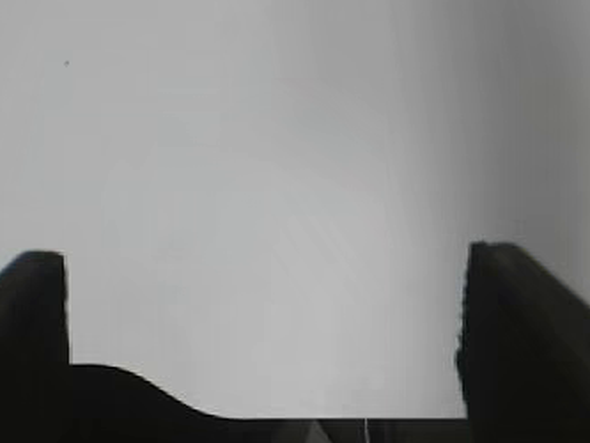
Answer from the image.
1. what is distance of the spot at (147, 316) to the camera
0.388 m.
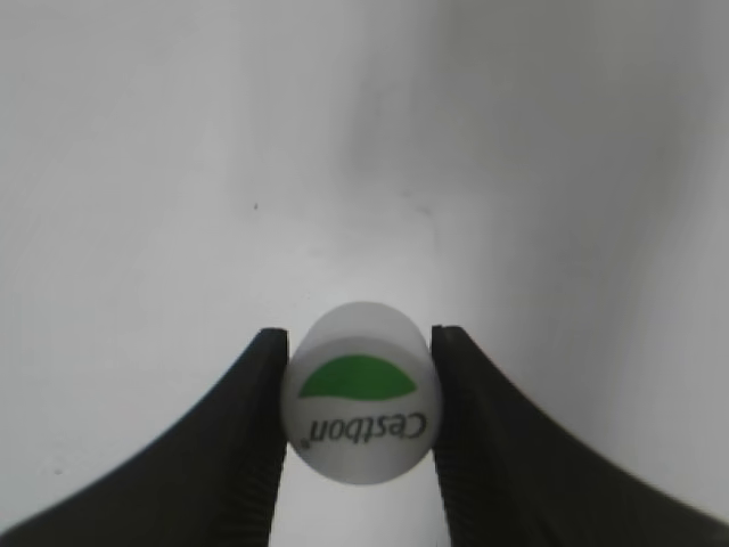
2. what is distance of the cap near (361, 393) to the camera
0.102 m.
